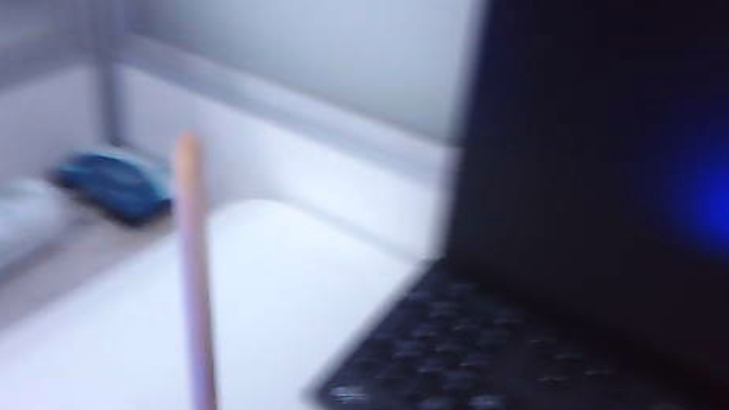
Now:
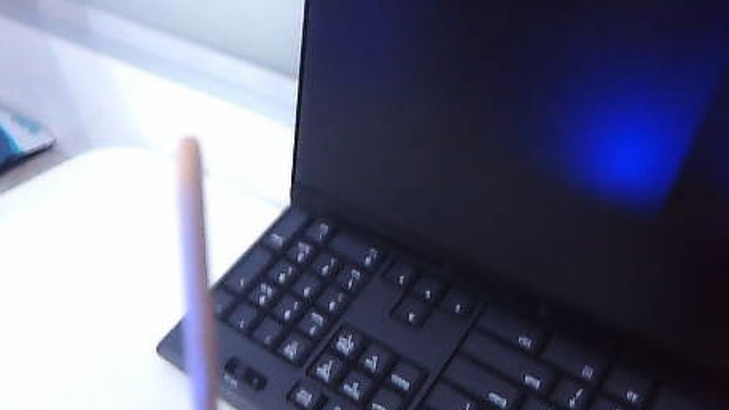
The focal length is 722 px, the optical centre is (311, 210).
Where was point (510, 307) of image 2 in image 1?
[645, 377]
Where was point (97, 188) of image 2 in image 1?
[239, 238]
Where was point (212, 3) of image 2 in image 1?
[351, 72]
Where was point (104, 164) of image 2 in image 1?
[243, 215]
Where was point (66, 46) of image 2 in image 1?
[210, 106]
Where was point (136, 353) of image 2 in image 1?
[282, 399]
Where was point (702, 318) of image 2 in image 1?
out of view
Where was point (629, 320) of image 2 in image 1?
out of view
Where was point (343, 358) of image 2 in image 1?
out of view
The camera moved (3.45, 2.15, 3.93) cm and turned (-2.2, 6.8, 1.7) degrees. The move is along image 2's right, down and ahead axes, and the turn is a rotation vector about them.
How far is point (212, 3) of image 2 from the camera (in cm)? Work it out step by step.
In image 1: (351, 72)
Lens distortion: small
Corrected for the turn = (351, 72) rotated by (2.2, -6.8, -1.7) degrees = (261, 43)
Parallax in x = 261 - 212 = 49 px
Pixels from centre = 261 - 311 = -50 px
Depth = (focal length * move right - pixels from centre * move ahead) / parallax = (722 * 3.45 - (-50) * 3.93) / 49 = (2490.9 - (-196.5)) / 49 = 2687.4 / 49 = 54.8 cm
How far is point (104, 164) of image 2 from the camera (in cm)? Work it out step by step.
In image 1: (243, 215)
Lens distortion: small
Corrected for the turn = (243, 215) rotated by (2.2, -6.8, -1.7) degrees = (155, 190)
Parallax in x = 155 - 104 = 51 px
Pixels from centre = 155 - 311 = -156 px
Depth = (focal length * move right - pixels from centre * move ahead) / parallax = (722 * 3.45 - (-156) * 3.93) / 51 = (2490.9 - (-613.08)) / 51 = 3103.98 / 51 = 60.9 cm
